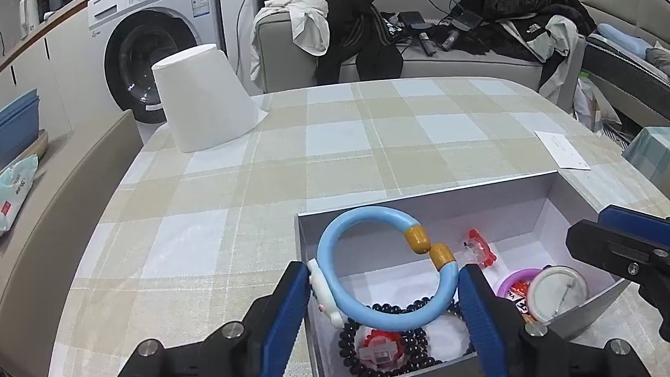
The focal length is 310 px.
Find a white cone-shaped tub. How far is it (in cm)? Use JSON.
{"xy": [203, 100], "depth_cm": 30.6}
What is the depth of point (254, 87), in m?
1.02
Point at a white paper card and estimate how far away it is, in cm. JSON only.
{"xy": [563, 150], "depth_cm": 34.4}
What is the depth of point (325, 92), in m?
0.47
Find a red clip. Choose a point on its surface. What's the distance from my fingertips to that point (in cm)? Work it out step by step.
Where the fingertips would meet: pixel (380, 275), depth: about 13.1 cm
Red clip: pixel (479, 249), depth: about 19.8 cm
Ahead = object depth - fingertip depth = 19.8 - 13.1 = 6.7 cm
Right of the fingertips: about 6.7 cm
Down from the fingertips: about 0.2 cm
Total distance = sqrt(ahead^2 + right^2 + down^2) = sqrt(6.7^2 + 6.7^2 + 0.2^2) = 9.5 cm
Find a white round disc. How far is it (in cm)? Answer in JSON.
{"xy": [556, 294], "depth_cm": 16.0}
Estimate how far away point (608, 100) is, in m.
1.46
